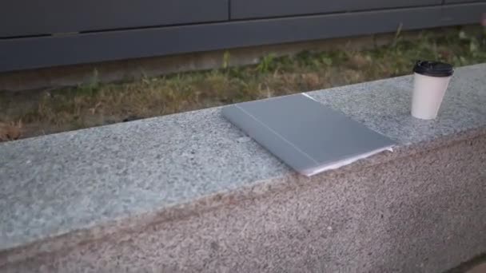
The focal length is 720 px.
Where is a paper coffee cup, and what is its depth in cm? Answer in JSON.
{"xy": [429, 88], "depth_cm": 157.0}
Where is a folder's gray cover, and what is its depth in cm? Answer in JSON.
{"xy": [305, 132], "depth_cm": 149.9}
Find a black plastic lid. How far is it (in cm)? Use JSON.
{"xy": [433, 69], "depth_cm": 153.7}
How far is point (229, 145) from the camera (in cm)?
149.2
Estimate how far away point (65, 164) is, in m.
1.39
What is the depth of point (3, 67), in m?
2.06
